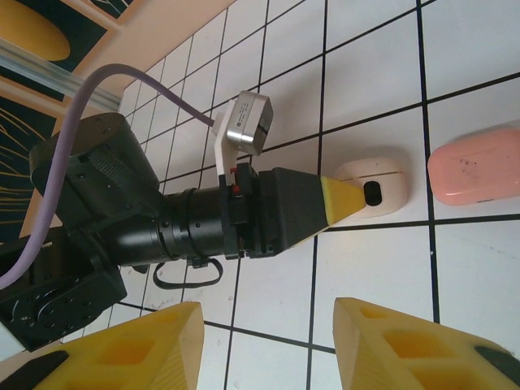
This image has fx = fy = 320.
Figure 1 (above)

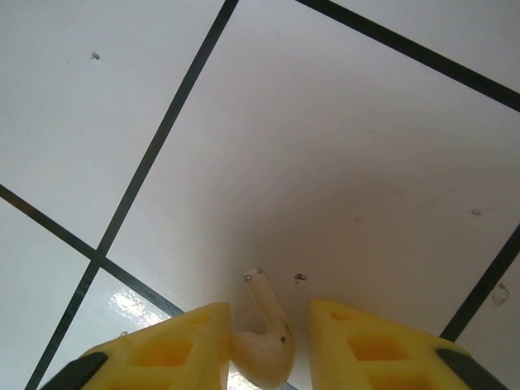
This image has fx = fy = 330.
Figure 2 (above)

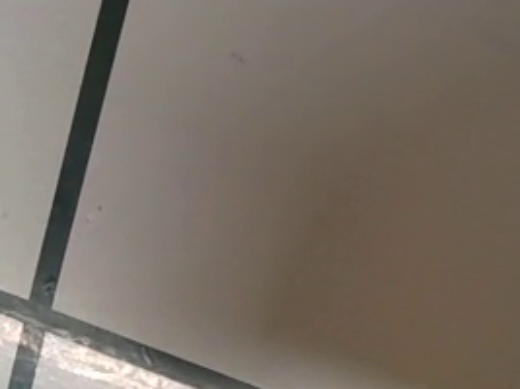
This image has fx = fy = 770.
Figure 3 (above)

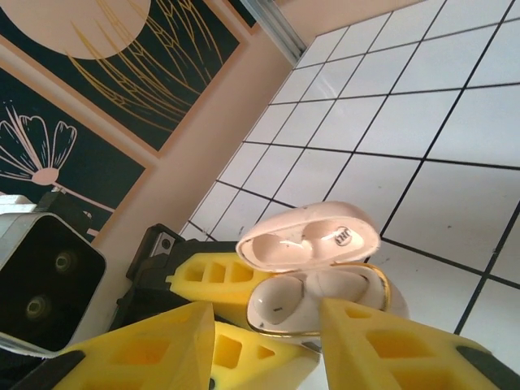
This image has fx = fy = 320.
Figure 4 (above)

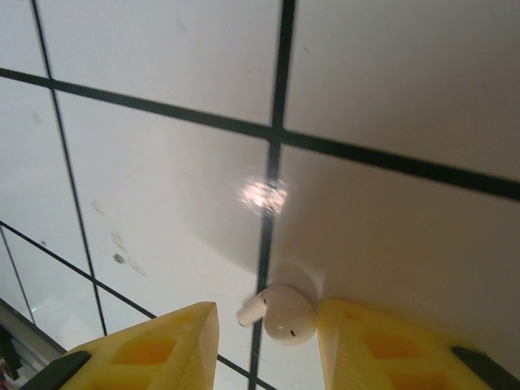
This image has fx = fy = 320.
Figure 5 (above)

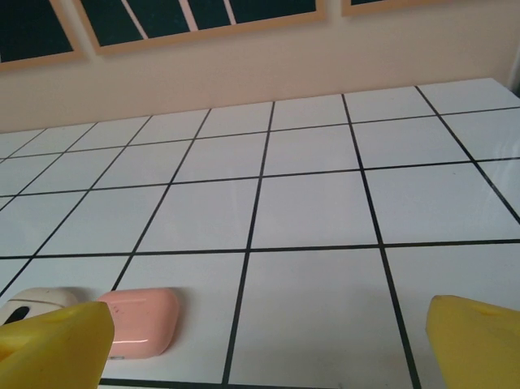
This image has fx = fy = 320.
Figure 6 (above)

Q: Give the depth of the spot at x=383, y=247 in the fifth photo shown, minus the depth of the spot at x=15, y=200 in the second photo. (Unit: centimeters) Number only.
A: -3.2
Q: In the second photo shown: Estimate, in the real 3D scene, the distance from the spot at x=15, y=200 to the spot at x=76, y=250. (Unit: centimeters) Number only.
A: 2.9
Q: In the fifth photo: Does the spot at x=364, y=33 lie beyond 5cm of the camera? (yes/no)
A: yes
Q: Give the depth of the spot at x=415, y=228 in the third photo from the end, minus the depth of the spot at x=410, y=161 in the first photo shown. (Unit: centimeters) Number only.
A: 5.3
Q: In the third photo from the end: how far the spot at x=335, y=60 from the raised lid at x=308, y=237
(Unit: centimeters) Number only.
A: 57.3
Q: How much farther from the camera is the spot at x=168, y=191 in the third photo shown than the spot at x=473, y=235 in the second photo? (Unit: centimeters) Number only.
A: 2.8
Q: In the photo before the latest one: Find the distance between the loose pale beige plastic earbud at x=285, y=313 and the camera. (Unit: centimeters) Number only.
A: 9.4
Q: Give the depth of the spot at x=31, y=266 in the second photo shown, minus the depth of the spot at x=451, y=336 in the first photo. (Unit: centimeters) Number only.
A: 4.6
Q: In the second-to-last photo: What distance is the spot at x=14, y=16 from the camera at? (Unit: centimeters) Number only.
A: 12.1
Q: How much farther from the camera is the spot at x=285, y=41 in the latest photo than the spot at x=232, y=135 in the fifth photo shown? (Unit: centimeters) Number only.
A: 34.1
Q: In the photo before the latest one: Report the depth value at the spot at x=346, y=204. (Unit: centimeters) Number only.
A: 8.0
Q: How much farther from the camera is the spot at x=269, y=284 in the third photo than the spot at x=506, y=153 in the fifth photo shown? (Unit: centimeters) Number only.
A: 5.4
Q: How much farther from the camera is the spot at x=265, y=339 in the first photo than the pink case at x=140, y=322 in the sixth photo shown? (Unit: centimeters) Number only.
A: 11.5
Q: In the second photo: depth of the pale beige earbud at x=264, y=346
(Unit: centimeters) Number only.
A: 8.9
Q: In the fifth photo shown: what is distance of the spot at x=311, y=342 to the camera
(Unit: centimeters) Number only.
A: 10.5
